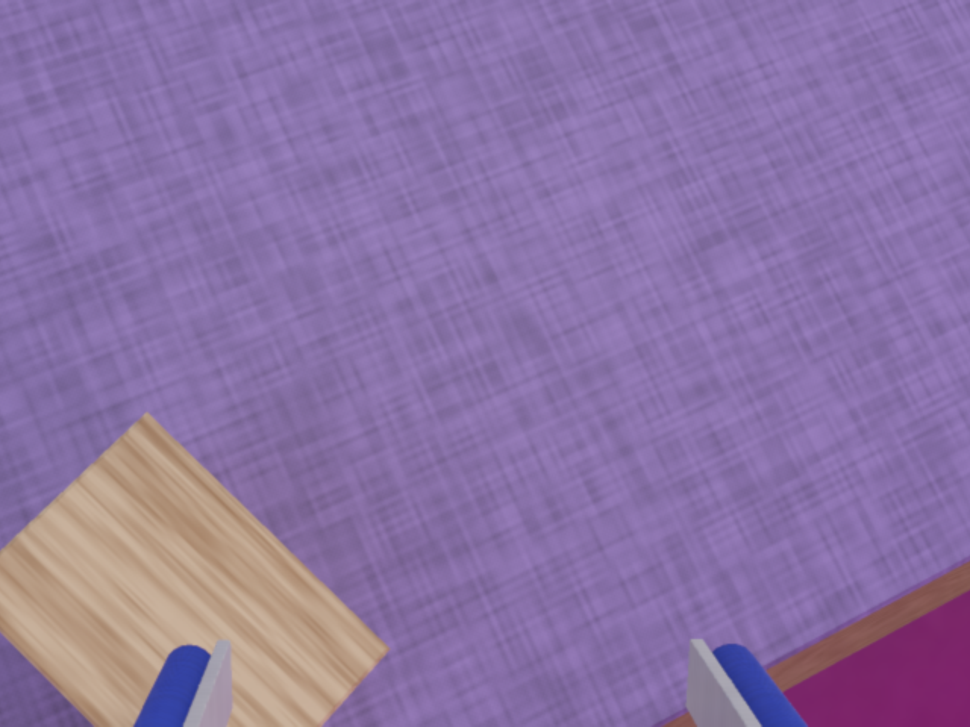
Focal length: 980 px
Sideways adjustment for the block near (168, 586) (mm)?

left 55 mm

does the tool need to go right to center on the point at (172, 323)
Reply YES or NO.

NO

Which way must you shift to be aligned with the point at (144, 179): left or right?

left

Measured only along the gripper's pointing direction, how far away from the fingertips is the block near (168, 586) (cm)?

4.0 cm

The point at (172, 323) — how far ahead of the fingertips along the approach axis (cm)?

13.6 cm

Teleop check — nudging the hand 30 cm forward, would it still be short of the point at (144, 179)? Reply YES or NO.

NO

